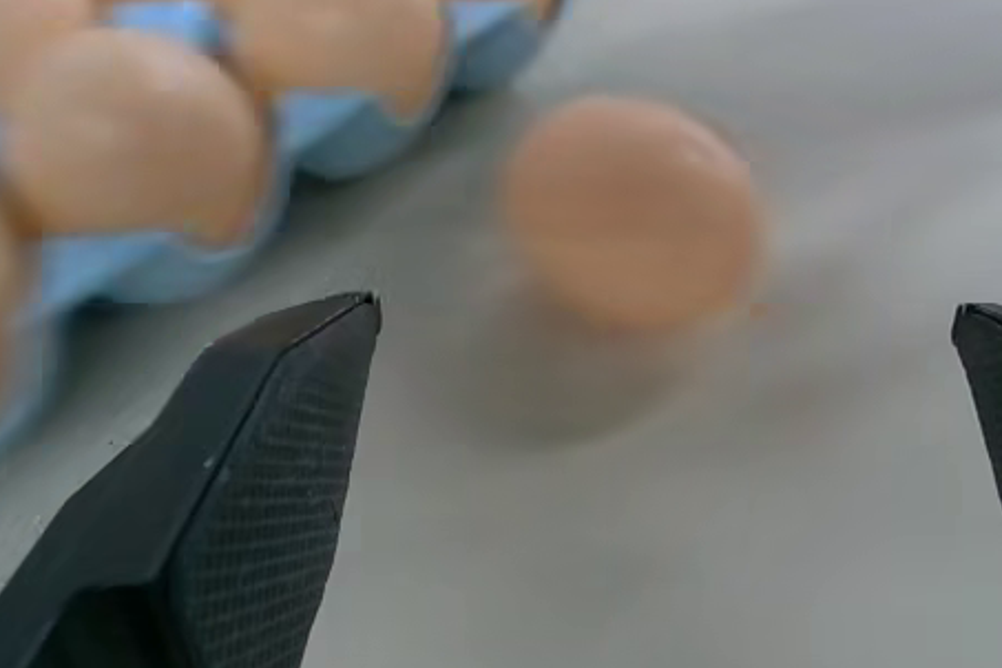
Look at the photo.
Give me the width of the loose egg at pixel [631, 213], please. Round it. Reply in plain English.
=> That'd be about 2 inches.
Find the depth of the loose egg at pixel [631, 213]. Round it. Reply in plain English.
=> About 5 inches.
